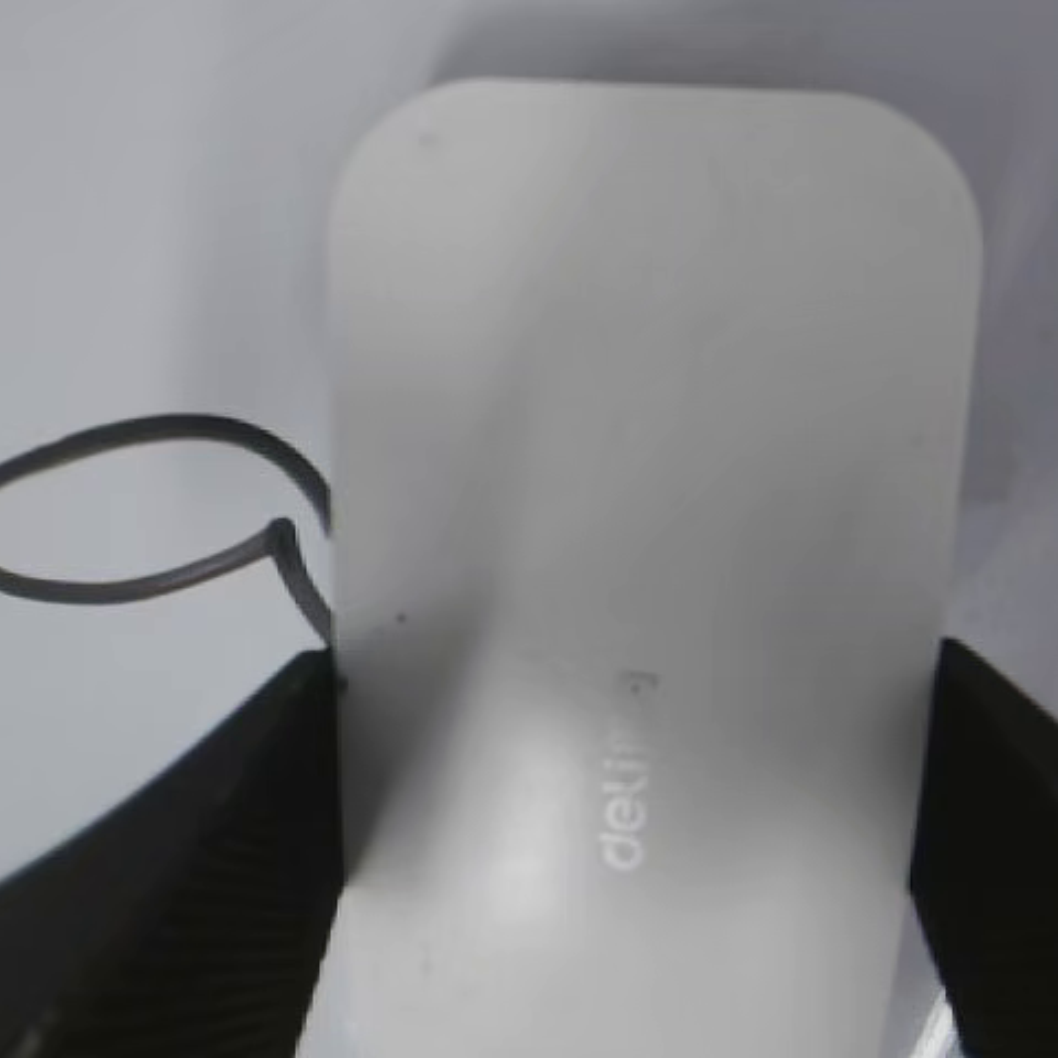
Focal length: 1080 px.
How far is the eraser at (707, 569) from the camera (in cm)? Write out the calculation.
Actual span ~ 6.2 cm
Edges: (336, 568), (946, 571)
Span in pixels = sqrt((946 - 336)**2 + (571 - 568)**2) = 610 px
Distance from the camera = focal length * actual span / span in pixels = 1080 * 6.2 / 610 = 11.0 cm
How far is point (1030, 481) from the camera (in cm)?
14.8
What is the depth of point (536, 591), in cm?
11.2
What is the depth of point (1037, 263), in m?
0.14
